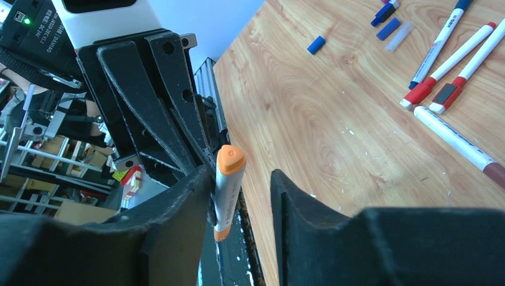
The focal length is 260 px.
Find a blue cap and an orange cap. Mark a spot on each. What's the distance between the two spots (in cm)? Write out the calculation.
Blue cap: pixel (392, 26), depth ≈ 34.5 cm
Orange cap: pixel (232, 160), depth ≈ 10.5 cm
Offset in the image plane ≈ 26.0 cm
Depth offset = 34.5 - 10.5 = 24.0 cm
Straight-line distance = √(offset in the image plane² + depth offset²) = √(26.0² + 24.0²) = 35.4 cm
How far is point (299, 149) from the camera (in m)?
0.397
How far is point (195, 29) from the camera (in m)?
0.775
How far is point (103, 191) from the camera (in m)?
4.128
